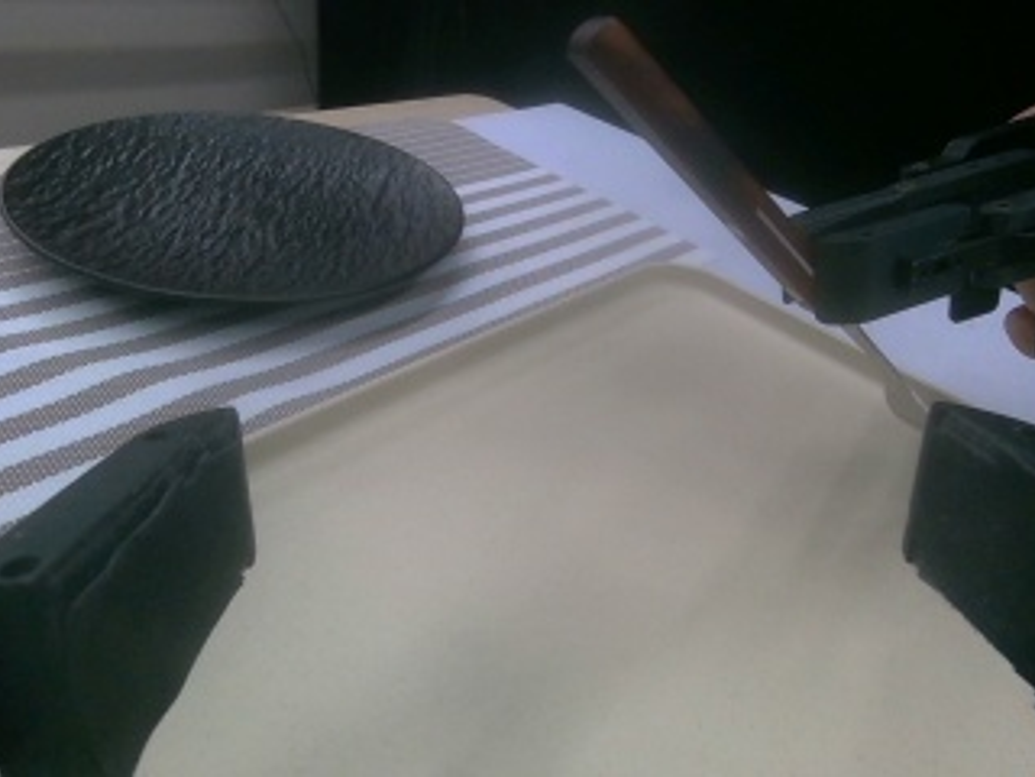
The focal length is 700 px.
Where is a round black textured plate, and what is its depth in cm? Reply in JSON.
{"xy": [215, 205], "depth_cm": 35.6}
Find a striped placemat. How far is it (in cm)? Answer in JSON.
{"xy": [1, 367], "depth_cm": 24.8}
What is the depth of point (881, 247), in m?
0.174
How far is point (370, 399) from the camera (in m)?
0.256
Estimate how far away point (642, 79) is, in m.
0.150
